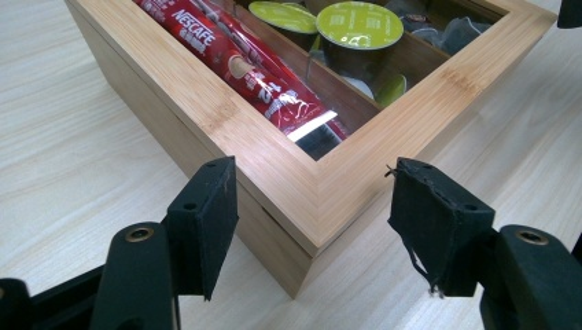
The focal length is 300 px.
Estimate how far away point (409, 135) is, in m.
0.115
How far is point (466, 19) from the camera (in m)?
0.203
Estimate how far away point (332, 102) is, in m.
0.165
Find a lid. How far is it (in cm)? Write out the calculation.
Position in the image: (358, 25)
Edges: (317, 25), (401, 25)
Apparent size = 401 − 317 = 84 px
Real size ≈ 5.1 cm
Depth = focal length × real size / apparent size = 300 × 5.1 / 84 = 18.2 cm
